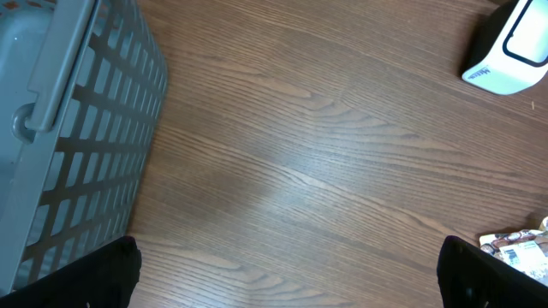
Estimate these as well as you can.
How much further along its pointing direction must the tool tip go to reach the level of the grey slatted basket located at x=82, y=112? About 11.6 centimetres along the axis.
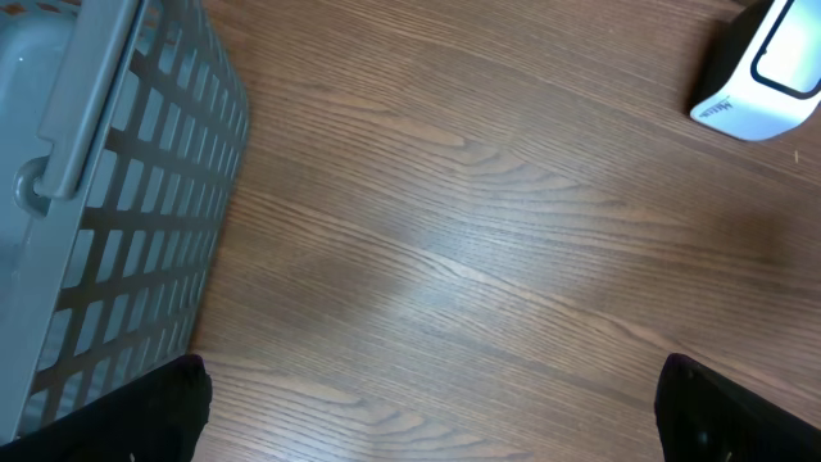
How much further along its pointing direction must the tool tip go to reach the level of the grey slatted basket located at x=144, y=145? About 13.6 centimetres along the axis.
